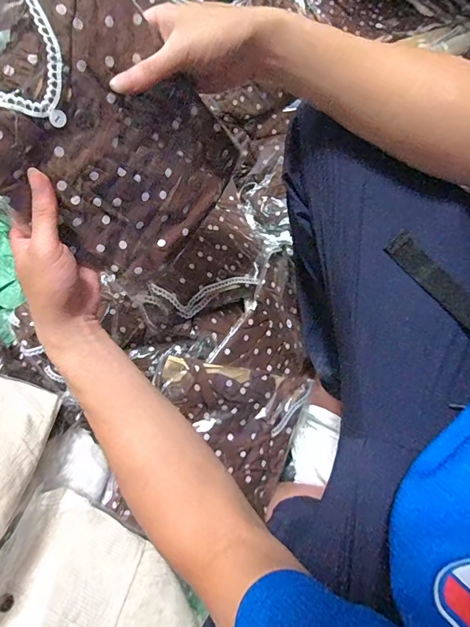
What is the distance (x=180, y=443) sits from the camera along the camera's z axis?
0.363 metres

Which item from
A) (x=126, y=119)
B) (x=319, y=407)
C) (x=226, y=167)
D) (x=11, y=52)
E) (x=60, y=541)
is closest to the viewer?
(x=11, y=52)

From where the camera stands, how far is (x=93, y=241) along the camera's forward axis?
34.6 cm

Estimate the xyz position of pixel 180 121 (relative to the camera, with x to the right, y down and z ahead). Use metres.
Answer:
(-0.054, -0.184, 0.357)

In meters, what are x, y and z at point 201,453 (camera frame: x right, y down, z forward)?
(-0.034, 0.126, 0.375)

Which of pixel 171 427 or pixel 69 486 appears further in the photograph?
pixel 69 486

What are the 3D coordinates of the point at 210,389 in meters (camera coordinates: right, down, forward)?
(-0.036, 0.094, 0.513)

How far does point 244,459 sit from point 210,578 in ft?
0.767

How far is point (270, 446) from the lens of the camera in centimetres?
56.7

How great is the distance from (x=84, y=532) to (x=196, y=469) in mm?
246

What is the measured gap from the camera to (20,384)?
0.464 m

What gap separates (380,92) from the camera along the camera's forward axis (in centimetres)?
33.2

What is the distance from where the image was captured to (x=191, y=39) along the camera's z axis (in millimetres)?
293

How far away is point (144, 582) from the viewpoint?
0.515 metres

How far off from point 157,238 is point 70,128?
0.130 m

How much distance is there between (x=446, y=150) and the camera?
34.8 cm

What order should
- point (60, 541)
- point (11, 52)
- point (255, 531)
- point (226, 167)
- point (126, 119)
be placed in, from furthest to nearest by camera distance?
1. point (60, 541)
2. point (226, 167)
3. point (255, 531)
4. point (126, 119)
5. point (11, 52)

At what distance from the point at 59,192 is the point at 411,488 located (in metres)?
0.368

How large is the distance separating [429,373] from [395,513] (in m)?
0.134

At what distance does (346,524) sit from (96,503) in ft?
1.013

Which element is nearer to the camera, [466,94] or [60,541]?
[466,94]

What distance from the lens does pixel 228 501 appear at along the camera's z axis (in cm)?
36.1

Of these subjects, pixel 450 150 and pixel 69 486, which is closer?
pixel 450 150
